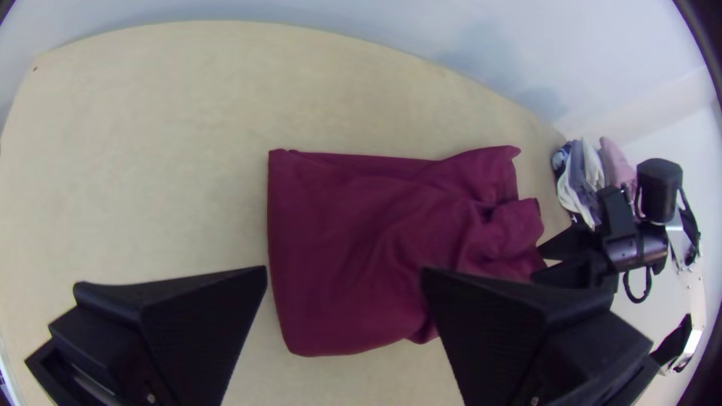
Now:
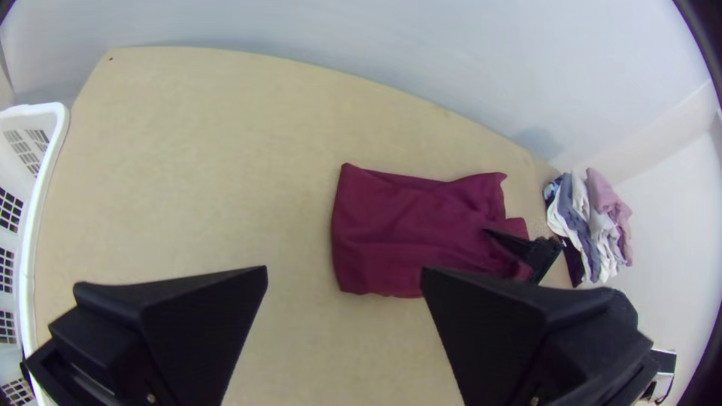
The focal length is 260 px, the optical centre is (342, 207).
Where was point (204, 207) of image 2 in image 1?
[123, 240]
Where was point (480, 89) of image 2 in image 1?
[478, 43]
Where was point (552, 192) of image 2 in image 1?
[562, 161]
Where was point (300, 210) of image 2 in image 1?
[241, 228]
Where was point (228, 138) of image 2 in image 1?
[145, 140]
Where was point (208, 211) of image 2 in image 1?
[128, 244]
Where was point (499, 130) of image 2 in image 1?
[499, 90]
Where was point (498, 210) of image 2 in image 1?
[507, 195]
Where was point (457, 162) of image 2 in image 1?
[456, 133]
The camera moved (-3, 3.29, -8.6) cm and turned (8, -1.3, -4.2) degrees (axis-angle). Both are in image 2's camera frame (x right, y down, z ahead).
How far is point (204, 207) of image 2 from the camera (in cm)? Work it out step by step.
Same point in image 1: (123, 240)
Lens distortion: too large to triangulate
Estimated depth ≈ 23.1 cm
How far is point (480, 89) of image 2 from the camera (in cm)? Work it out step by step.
Same point in image 1: (478, 43)
Lens distortion: too large to triangulate
Estimated depth ≈ 43.4 cm
